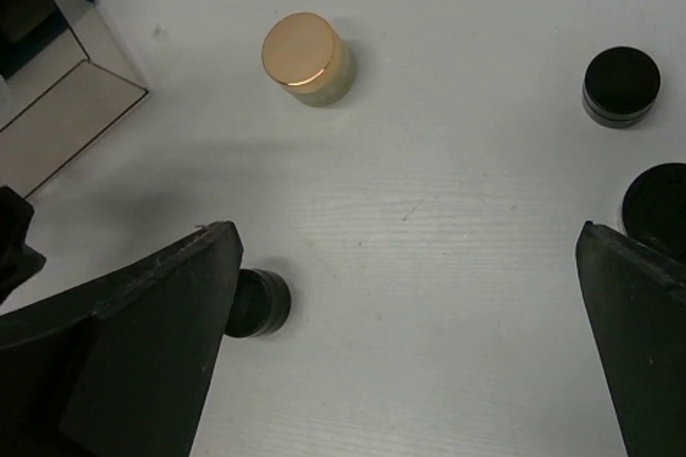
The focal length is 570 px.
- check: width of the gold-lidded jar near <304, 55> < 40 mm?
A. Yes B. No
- B.
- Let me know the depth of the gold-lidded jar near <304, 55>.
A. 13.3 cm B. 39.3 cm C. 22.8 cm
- B.
